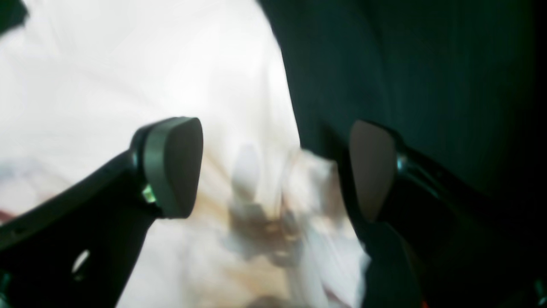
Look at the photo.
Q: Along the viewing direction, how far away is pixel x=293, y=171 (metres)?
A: 0.214 metres.
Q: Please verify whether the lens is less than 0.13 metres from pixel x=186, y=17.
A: No.
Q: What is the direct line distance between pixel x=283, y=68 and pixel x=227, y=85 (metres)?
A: 0.055 metres.
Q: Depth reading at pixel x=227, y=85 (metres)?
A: 0.219 metres.
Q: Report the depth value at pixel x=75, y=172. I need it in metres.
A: 0.228 metres.
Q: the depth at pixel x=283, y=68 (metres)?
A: 0.215 metres.
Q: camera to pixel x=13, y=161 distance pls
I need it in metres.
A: 0.221 metres.
